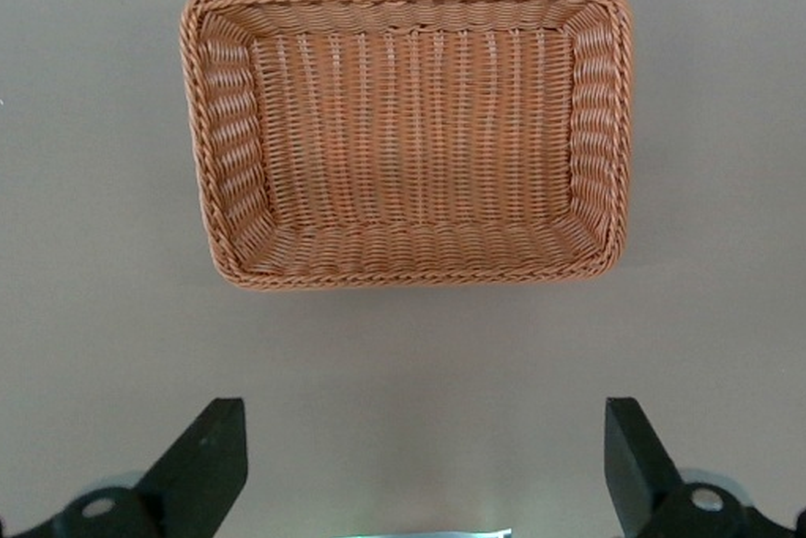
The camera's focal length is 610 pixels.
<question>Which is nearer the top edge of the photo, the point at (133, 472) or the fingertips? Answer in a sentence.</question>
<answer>The fingertips are nearer the top of the photo than the point at (133, 472).</answer>
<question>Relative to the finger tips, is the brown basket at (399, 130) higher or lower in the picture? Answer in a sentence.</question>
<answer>In the picture, the brown basket at (399, 130) appears higher than the finger tips.</answer>
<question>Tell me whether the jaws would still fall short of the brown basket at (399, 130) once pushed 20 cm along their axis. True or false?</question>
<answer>True</answer>
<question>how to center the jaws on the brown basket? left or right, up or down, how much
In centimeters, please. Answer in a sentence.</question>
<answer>The in-plane displacement between the gripper axis and the brown basket amounts to 4.8 cm to the left and 7.3 cm up.</answer>
